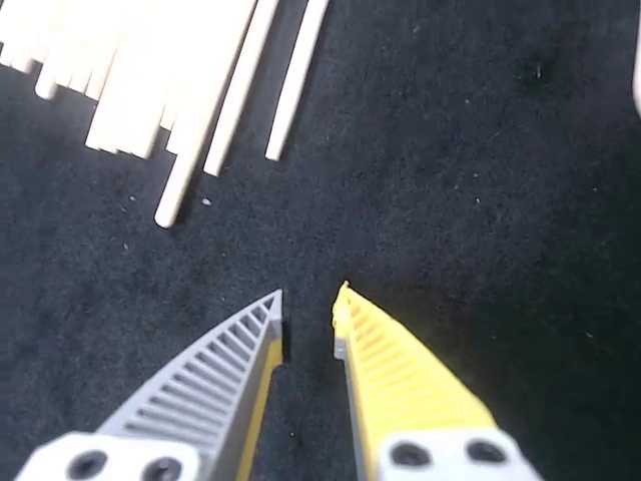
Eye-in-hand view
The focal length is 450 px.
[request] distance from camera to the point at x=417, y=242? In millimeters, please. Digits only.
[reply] 143
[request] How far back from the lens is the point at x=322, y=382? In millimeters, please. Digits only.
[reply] 145
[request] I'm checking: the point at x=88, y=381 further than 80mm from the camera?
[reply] yep
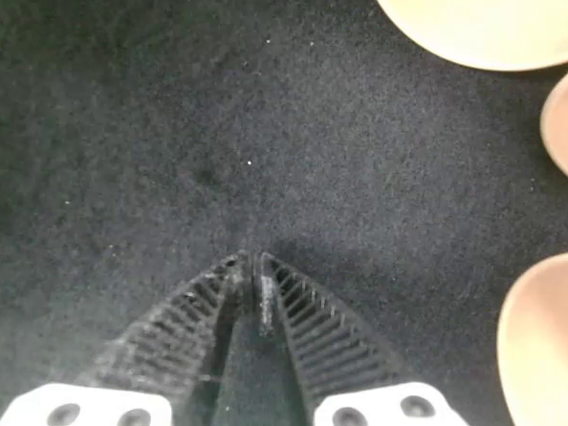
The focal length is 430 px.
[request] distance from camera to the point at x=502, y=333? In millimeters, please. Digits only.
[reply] 144
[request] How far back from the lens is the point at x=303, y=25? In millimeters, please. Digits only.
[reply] 147
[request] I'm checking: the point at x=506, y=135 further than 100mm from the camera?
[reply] yep
